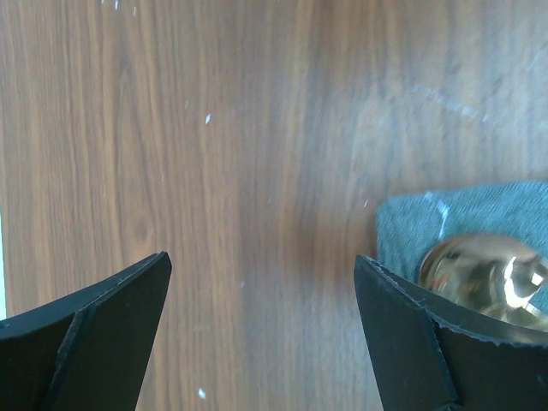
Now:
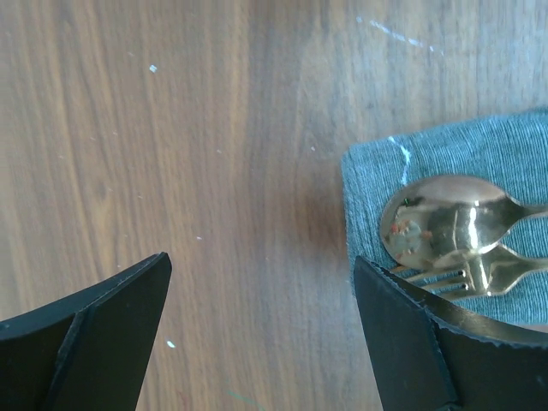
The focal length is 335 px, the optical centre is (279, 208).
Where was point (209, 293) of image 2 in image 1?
[248, 341]
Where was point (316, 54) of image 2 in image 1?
[372, 117]
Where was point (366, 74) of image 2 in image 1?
[421, 138]
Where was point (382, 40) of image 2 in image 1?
[437, 108]
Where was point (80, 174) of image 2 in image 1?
[122, 214]
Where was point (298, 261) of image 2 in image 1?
[345, 313]
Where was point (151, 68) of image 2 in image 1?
[207, 118]
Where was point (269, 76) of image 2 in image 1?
[324, 134]
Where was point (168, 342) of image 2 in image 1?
[199, 391]
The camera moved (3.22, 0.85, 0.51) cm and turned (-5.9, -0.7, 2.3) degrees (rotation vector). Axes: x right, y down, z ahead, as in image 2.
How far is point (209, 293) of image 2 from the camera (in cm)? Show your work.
Match in image 1: (248, 341)
Lens distortion: small
With the camera's turn undone = (248, 341) rotated by (5.9, 0.7, -2.3) degrees = (258, 303)
Shift in x = 258 - 209 = 49 px
Pixels from centre = 258 - 279 = -21 px
Depth = (focal length * move right - pixels from centre * move ahead) / shift = (335 * 3.22 - (-21) * 0.51) / 49 = (1078.7 - (-10.71)) / 49 = 1089.41 / 49 = 22.2 cm
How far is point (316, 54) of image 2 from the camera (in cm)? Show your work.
Match in image 1: (372, 117)
Lens distortion: small
With the camera's turn undone = (372, 117) rotated by (5.9, 0.7, -2.3) degrees = (375, 74)
Shift in x = 375 - 316 = 59 px
Pixels from centre = 375 - 279 = 96 px
Depth = (focal length * move right - pixels from centre * move ahead) / shift = (335 * 3.22 - 96 * 0.51) / 59 = (1078.7 - 48.96) / 59 = 1029.74 / 59 = 17.5 cm
